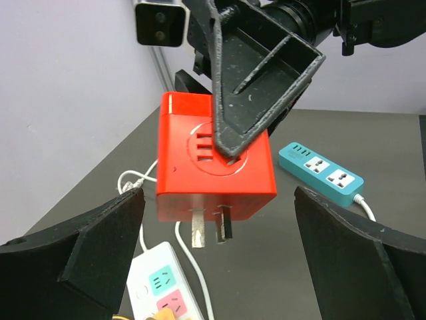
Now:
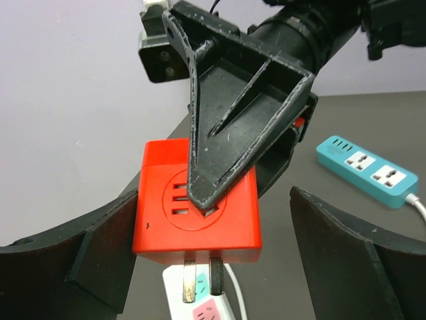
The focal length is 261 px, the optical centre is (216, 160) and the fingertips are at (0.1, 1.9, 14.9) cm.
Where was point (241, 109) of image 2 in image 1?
[259, 75]
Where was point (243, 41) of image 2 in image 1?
[266, 15]
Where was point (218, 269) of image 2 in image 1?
[228, 220]
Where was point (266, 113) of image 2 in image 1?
[280, 82]
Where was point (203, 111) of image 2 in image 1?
[224, 71]
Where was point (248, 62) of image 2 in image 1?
[265, 35]
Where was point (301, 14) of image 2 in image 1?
[292, 4]
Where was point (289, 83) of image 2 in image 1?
[302, 59]
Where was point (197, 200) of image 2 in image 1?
[226, 148]
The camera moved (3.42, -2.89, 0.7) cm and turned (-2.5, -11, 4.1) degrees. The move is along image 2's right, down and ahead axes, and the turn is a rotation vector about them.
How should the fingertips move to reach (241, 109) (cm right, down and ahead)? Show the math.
Match in image 1: (259, 75)
Lens distortion: small
With the camera's turn undone = (259, 75) rotated by (2.5, 11, -4.1) degrees = (307, 53)
Disparity in x = 307 - 241 = 66 px
Pixels from centre = 307 - 216 = 91 px
Depth = (focal length * move right - pixels from centre * move ahead) / disparity = (261 * 3.42 - 91 * 0.7) / 66 = (892.62 - 63.7) / 66 = 828.92 / 66 = 12.6 cm
Right of the camera = (x - centre x) * depth / focal length = (241 - 216) * 12.6 / 261 = 1.2 cm
Down from the camera = (y - centre y) * depth / focal length = (109 - 160) * 12.6 / 261 = -2.5 cm
From the fingertips = (right, down, depth) - fingertips = (1.2, -2.5, 12.6) - (0.1, 1.9, 14.9) = (1.1, -4.4, -2.3) cm
Between the fingers? no
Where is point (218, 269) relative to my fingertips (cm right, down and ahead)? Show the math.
Match in image 1: (228, 220)
Lens distortion: small
With the camera's turn undone = (228, 220) rotated by (2.5, 11, -4.1) degrees = (283, 207)
Disparity in x = 283 - 218 = 65 px
Pixels from centre = 283 - 216 = 67 px
Depth = (focal length * move right - pixels from centre * move ahead) / disparity = (261 * 3.42 - 67 * 0.7) / 65 = (892.62 - 46.9) / 65 = 845.72 / 65 = 13.0 cm
Right of the camera = (x - centre x) * depth / focal length = (218 - 216) * 13.0 / 261 = 0.1 cm
Down from the camera = (y - centre y) * depth / focal length = (269 - 160) * 13.0 / 261 = 5.4 cm
From the fingertips = (right, down, depth) - fingertips = (0.1, 5.4, 13.0) - (0.1, 1.9, 14.9) = (0.0, 3.5, -1.9) cm
Between the fingers? maybe
